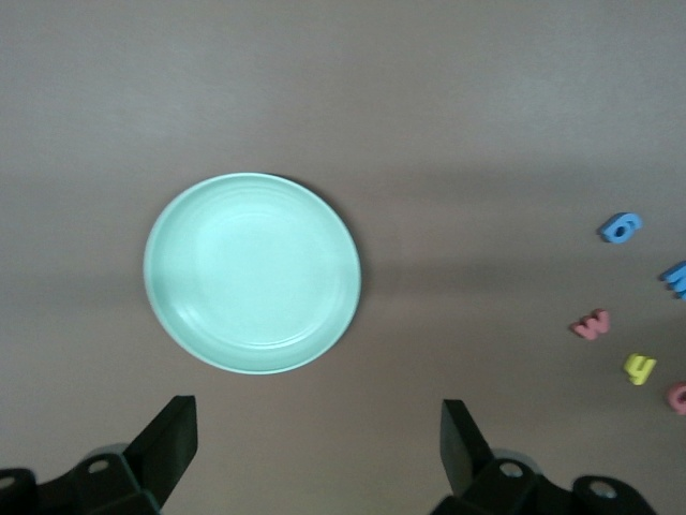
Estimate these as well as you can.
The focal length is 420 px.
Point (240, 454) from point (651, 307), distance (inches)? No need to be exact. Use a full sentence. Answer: A straight line from point (240, 454) to point (651, 307) would be 19in long.
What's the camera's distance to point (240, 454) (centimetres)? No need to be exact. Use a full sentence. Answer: Seen from the camera, point (240, 454) lies at a depth of 47cm.
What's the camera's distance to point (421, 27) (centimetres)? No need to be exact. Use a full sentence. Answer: From where the picture was taken, point (421, 27) is about 36cm away.
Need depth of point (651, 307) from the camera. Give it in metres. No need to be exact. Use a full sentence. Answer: In camera coordinates, point (651, 307) has a depth of 0.44m.
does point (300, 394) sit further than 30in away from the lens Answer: no
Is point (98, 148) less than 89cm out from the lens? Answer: yes
